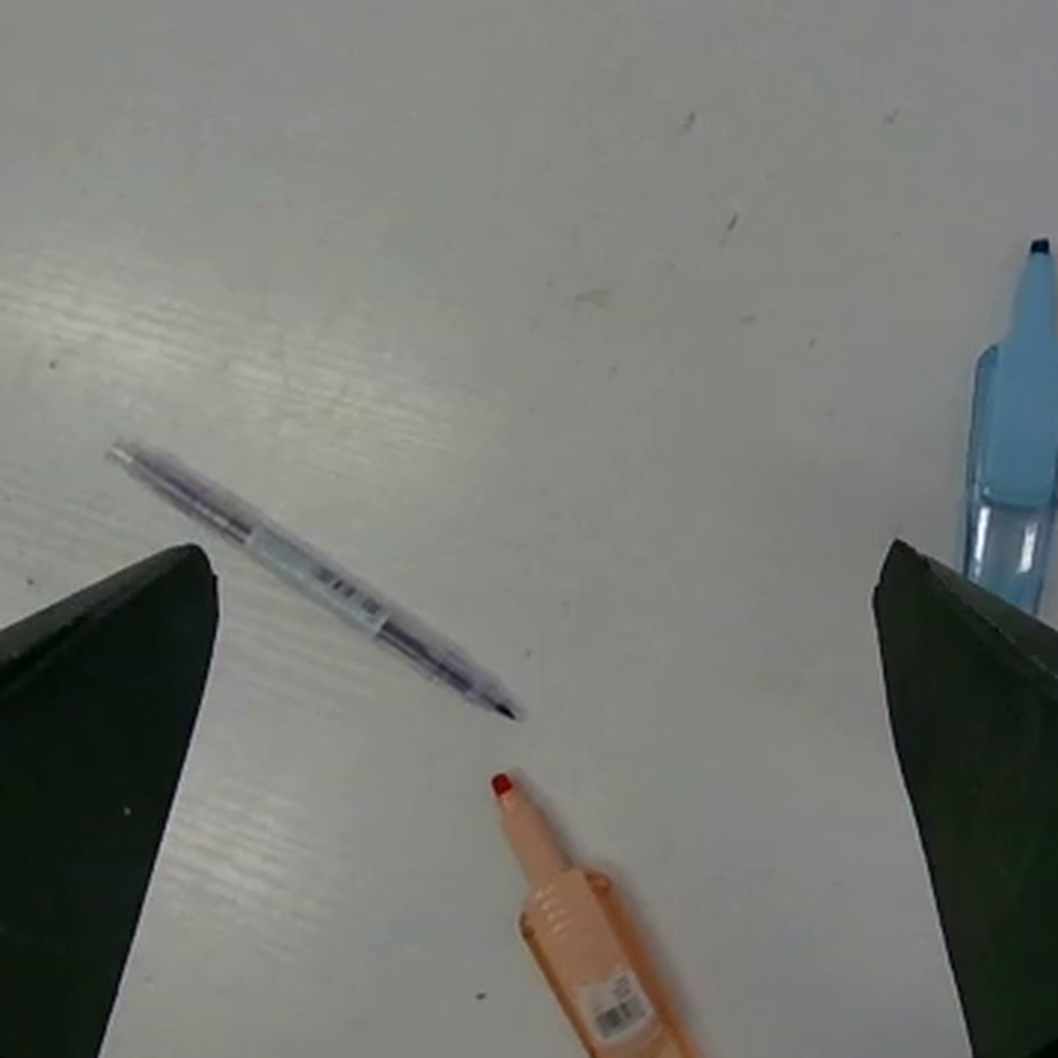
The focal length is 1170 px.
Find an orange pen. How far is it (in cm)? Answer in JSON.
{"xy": [603, 976], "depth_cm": 30.8}
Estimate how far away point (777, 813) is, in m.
0.323
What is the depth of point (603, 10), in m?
0.370
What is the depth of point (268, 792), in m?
0.335
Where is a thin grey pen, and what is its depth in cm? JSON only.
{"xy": [312, 576], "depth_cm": 34.1}
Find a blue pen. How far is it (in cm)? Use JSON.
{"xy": [1017, 443], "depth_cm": 32.6}
